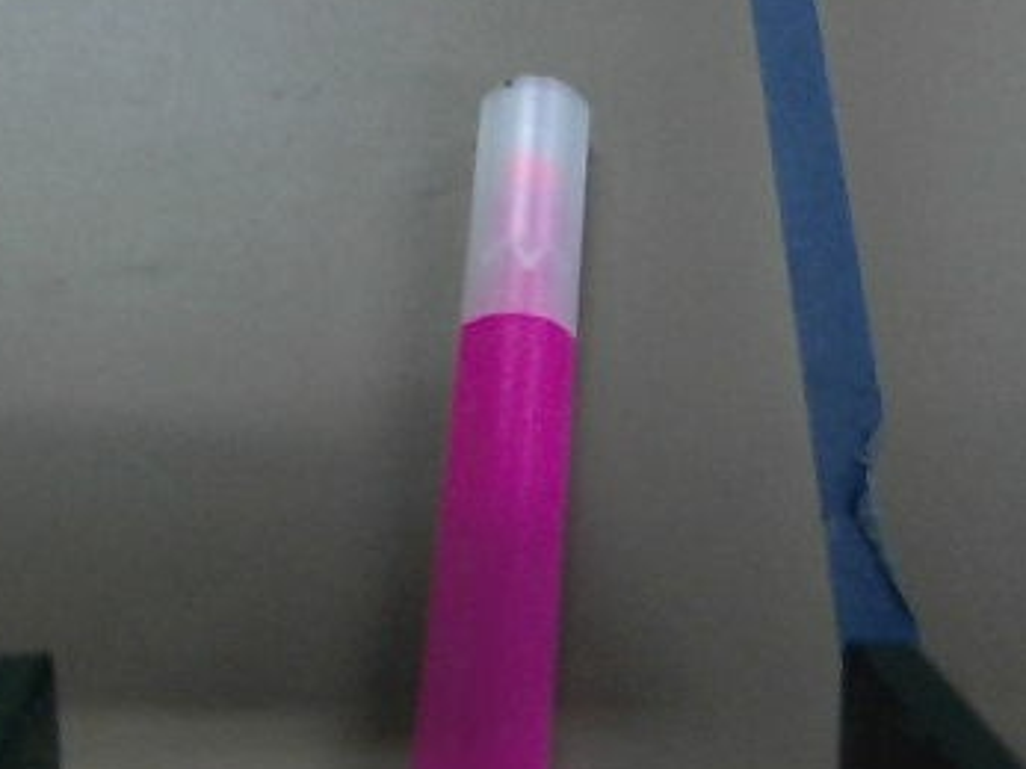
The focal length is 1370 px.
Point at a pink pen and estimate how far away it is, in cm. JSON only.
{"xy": [489, 681], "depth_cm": 16.0}
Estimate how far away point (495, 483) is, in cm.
16.9
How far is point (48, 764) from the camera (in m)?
0.145
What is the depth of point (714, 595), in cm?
17.3
